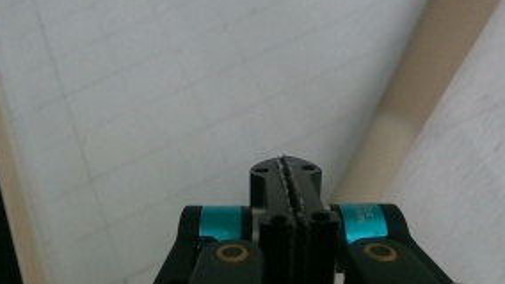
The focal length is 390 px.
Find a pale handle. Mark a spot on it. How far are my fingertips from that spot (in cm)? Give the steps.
Where the fingertips would meet: at (272, 199), depth ~ 11.2 cm
Pale handle: at (415, 98), depth ~ 14.1 cm
Ahead = object depth - fingertip depth = 14.1 - 11.2 = 2.9 cm
Right of the fingertips ~ 5.5 cm
Down from the fingertips ~ -3.5 cm
Distance = sqrt(ahead**2 + right**2 + down**2) = sqrt(2.9**2 + 5.5**2 + (-3.5)**2) = 7.1 cm
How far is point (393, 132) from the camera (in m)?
0.137
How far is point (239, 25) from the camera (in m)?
0.158
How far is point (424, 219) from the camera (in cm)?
12.6
